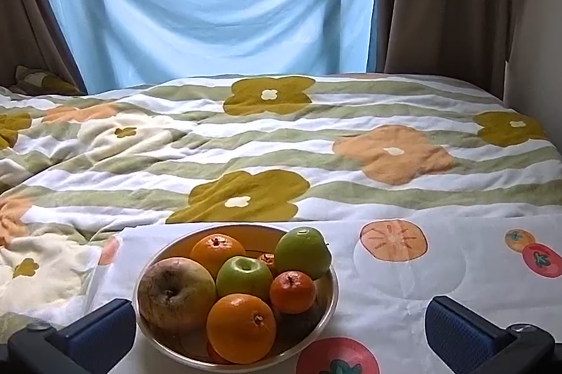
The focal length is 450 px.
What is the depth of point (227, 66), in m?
1.713
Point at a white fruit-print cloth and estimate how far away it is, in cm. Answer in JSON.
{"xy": [439, 270], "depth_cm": 48.6}
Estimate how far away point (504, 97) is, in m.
1.567
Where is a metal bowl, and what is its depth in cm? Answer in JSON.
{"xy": [325, 305], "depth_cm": 41.5}
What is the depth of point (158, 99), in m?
1.346
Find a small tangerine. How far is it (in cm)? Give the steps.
Pixel: (292, 292)
Edges: (269, 293), (316, 293)
Apparent size = 316 - 269 = 47 px
Real size ≈ 4.0 cm
Distance from the camera = focal length × real size / apparent size = 450 × 4.0 / 47 = 38.3 cm
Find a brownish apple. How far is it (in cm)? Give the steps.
Pixel: (176, 293)
Edges: (161, 331), (190, 259)
Apparent size = √((190 - 161)² + (331 - 259)²) = 78 px
Real size ≈ 7.0 cm
Distance from the camera = focal length × real size / apparent size = 450 × 7.0 / 78 = 40.4 cm
